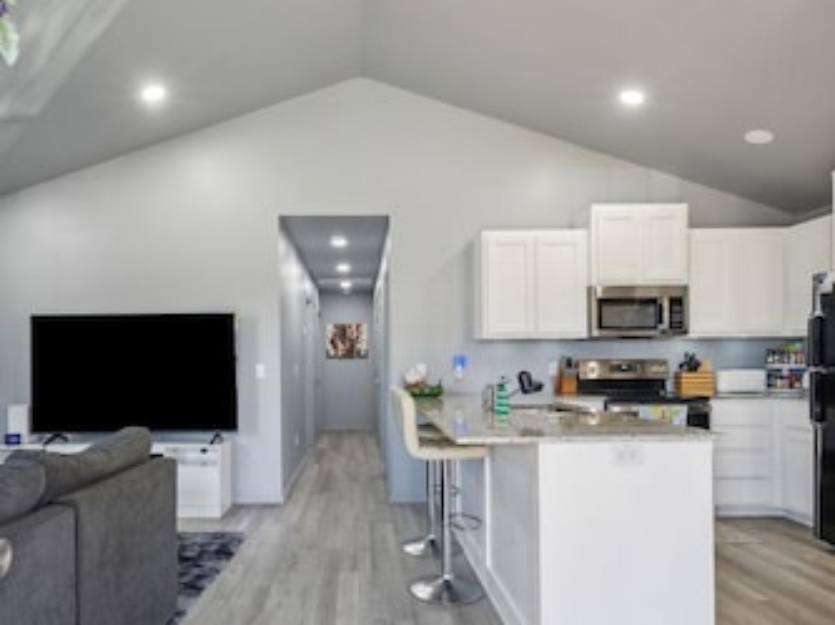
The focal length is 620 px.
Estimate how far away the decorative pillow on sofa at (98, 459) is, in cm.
223.6
